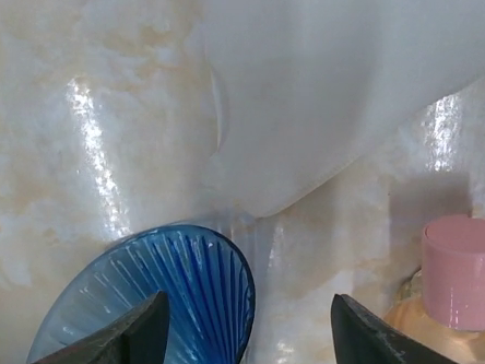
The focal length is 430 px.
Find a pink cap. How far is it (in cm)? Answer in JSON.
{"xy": [469, 254], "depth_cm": 13.4}
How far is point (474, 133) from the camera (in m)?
0.154
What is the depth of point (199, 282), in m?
0.188
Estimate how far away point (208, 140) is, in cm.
16.7
